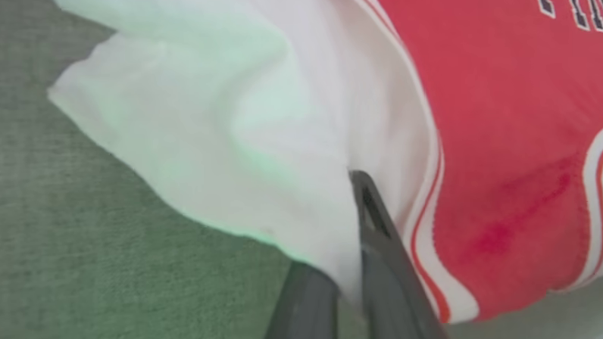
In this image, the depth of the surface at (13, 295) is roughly 0.112 m.
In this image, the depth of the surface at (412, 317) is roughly 0.062 m.
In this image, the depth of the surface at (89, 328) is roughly 0.119 m.
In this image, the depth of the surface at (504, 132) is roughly 0.158 m.
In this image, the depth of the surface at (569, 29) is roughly 0.188 m.
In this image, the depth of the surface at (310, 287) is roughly 0.068 m.
